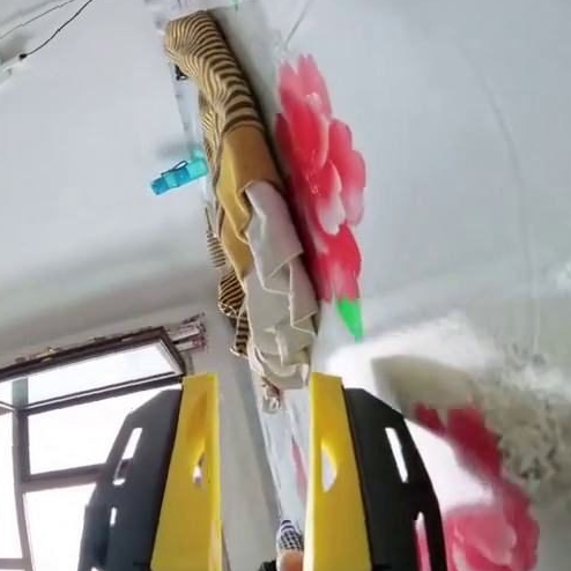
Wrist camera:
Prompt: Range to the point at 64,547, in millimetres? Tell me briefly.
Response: The range from the camera to the point at 64,547 is 1063 millimetres.

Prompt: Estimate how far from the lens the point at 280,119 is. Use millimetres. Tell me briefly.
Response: The estimated depth of the point at 280,119 from the camera is 179 millimetres.

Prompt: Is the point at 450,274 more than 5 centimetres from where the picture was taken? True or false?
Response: true

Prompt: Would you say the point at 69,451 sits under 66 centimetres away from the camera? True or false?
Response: false

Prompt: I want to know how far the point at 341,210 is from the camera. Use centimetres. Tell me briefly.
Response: In camera coordinates, the point at 341,210 has a depth of 13.1 centimetres.

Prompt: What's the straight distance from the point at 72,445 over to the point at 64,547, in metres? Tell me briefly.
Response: Measured point to point, the point at 72,445 and the point at 64,547 are 0.596 metres apart.

